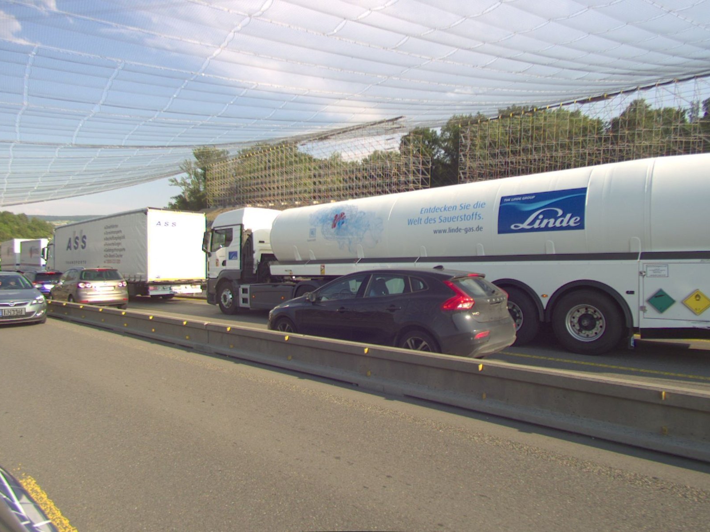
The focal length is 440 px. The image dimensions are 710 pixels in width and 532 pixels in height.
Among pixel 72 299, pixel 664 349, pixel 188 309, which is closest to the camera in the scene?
pixel 664 349

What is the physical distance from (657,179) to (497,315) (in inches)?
155

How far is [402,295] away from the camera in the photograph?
639cm

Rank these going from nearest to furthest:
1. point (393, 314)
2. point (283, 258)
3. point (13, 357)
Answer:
point (393, 314) < point (13, 357) < point (283, 258)

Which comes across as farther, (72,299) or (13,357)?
(72,299)

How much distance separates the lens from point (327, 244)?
445 inches

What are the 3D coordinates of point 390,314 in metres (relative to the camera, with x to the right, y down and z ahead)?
(0.49, 0.64, 5.94)

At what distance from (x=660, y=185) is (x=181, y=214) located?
17.7m

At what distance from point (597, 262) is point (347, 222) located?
5652 millimetres

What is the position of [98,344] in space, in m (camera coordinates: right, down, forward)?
(-5.12, 1.53, 8.90)

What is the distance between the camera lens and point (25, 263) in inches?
1388

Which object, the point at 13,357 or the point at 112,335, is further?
the point at 112,335

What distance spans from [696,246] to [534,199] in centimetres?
246

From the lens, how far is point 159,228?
18.6m

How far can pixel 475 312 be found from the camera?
17.2ft

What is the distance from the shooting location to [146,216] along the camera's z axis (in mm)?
17883

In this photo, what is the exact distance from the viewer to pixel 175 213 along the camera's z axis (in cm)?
1928

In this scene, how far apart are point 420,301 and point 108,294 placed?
13.1 meters

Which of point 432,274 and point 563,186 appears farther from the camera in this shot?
point 563,186

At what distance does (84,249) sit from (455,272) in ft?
78.1

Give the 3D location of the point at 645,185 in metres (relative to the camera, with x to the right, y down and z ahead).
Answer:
(4.50, -1.21, 6.83)

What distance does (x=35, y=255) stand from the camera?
108ft

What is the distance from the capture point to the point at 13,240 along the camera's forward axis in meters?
38.2
